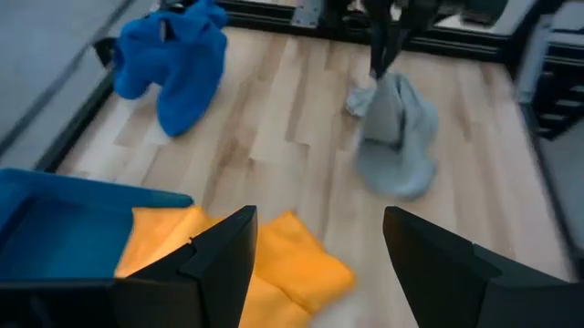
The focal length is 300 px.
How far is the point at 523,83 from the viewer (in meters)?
0.54

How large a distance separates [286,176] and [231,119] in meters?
0.14

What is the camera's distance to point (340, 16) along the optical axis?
58.5 cm

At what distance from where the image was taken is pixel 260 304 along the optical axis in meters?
0.31

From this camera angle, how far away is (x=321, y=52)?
59.4 cm

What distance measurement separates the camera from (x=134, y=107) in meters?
0.50

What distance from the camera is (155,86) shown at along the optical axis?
0.53 meters

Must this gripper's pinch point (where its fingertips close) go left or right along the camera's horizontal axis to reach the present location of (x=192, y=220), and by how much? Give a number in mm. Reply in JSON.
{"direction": "left", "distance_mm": 122}

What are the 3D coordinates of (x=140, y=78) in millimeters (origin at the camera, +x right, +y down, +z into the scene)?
(-247, -142, 472)

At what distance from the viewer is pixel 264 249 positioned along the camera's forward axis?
36.3cm

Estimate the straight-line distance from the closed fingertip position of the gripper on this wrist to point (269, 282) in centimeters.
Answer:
24.9

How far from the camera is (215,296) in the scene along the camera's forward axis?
0.217 ft

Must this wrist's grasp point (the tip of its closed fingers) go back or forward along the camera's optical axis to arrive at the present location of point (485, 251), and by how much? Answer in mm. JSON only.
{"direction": "back", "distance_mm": 40}

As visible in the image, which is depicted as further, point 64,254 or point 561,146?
point 561,146

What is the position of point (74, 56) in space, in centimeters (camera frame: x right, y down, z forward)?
(-135.8, -68.0, 180.2)

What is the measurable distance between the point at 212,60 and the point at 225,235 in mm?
450

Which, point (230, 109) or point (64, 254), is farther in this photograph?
point (230, 109)

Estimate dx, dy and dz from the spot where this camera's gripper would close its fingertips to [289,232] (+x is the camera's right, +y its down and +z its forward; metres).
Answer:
(-0.016, 0.066, 0.274)

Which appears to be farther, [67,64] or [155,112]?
[67,64]

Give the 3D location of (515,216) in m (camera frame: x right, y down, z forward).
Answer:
(0.314, 0.070, 0.416)

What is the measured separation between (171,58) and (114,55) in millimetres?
99

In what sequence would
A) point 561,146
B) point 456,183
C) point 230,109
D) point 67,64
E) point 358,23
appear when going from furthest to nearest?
1. point 67,64
2. point 561,146
3. point 358,23
4. point 230,109
5. point 456,183

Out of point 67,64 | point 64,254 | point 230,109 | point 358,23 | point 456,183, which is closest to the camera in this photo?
point 64,254

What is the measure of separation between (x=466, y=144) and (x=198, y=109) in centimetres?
44.6

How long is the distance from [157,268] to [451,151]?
0.50 meters

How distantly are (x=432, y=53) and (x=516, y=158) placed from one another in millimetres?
268

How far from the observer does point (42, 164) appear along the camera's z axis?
1.383 ft
